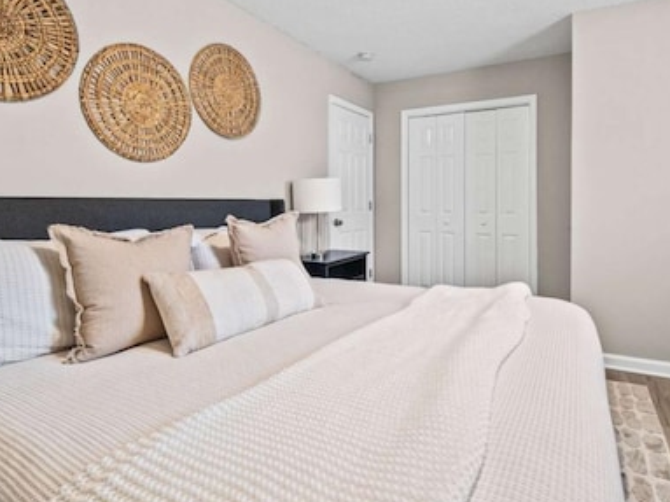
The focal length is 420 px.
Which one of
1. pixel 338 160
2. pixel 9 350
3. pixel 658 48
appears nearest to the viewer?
pixel 9 350

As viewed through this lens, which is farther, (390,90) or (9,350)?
(390,90)

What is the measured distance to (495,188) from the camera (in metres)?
3.92

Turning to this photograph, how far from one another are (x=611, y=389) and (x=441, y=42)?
2814mm

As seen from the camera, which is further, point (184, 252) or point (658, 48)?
point (658, 48)

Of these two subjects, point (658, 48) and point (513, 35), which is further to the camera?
point (513, 35)

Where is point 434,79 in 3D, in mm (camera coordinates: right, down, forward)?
(1035, -1759, 4152)

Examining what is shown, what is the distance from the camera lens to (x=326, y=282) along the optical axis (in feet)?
8.26

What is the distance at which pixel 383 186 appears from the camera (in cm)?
450

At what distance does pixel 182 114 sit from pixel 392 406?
2111mm

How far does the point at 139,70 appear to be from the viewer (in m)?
2.19

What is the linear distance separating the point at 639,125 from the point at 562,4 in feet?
3.15

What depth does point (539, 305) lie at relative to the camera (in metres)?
1.76

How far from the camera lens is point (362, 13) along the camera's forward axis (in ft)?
9.29

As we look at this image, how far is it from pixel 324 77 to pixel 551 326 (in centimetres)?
297

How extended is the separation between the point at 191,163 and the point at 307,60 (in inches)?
61.0

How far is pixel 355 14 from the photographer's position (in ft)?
9.38

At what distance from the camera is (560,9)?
2705mm

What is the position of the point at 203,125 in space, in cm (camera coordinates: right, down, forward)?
(-77, -77, 257)

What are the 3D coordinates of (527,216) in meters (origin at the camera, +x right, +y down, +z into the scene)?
(1.80, -0.33, 3.77)

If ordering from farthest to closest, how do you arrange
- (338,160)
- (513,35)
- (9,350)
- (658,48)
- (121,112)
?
(338,160) → (513,35) → (658,48) → (121,112) → (9,350)

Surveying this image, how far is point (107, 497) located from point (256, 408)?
301 millimetres

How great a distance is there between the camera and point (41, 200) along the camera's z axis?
6.05ft
